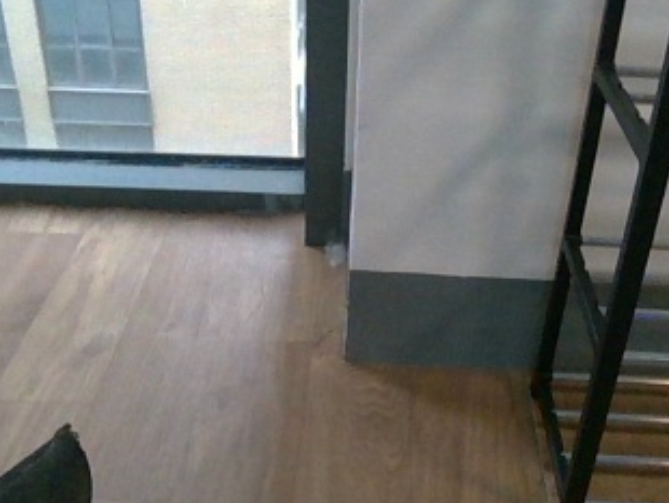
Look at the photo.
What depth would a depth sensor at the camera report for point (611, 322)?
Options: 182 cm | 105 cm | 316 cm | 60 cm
60 cm
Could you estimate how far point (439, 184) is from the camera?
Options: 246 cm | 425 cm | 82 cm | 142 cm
82 cm
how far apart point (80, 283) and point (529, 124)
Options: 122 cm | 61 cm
61 cm
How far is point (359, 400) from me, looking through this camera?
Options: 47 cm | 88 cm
88 cm
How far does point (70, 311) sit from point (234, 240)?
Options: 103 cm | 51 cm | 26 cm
26 cm
